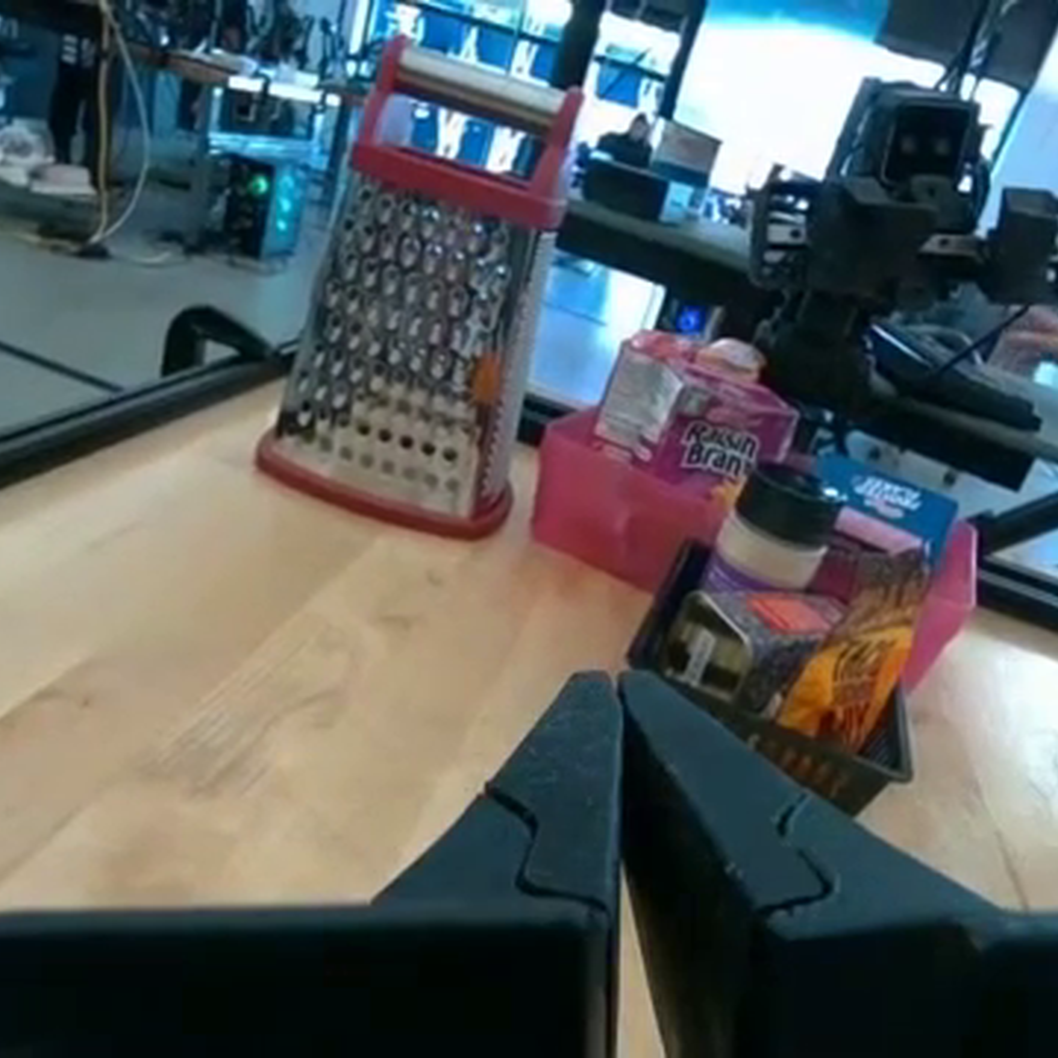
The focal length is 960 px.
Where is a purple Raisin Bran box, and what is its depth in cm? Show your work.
Location: (697, 424)
Edges: (664, 481), (720, 368)
Size in the image = √((720 - 664)² + (481 - 368)²) = 126 px
Real size ≈ 7.0 cm
Depth = focal length × real size / size in the image = 960 × 7.0 / 126 = 53.3 cm
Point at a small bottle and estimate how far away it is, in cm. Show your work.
Location: (783, 518)
Edges: (726, 520), (824, 553)
Size in the image = √((824 - 726)² + (553 - 520)²) = 103 px
Real size ≈ 4.5 cm
Depth = focal length × real size / size in the image = 960 × 4.5 / 103 = 41.9 cm
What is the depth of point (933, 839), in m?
0.405
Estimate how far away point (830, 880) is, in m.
0.061
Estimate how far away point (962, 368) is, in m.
1.049
